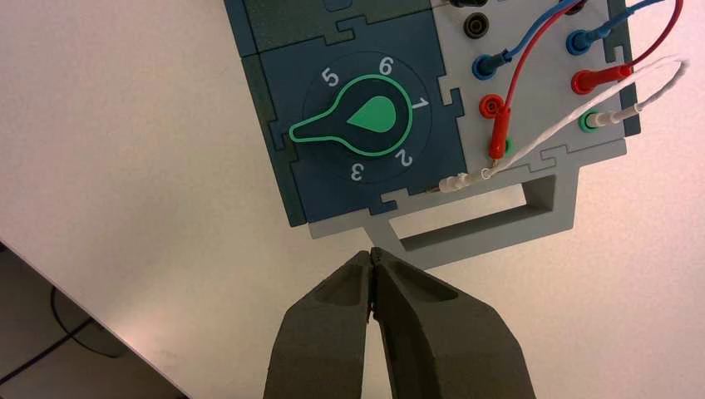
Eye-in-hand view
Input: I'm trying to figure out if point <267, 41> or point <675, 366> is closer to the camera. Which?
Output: Point <267, 41>
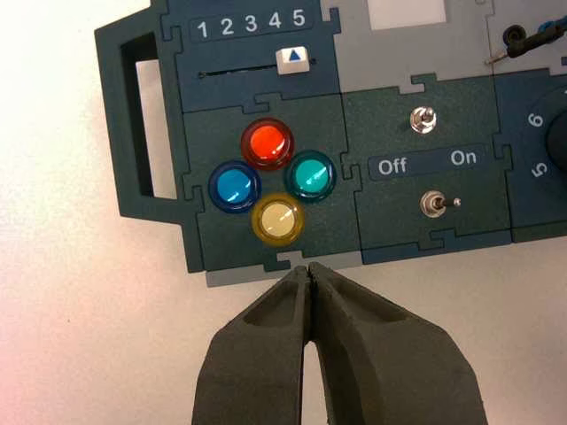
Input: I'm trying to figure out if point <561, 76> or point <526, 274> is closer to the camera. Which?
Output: Point <561, 76>
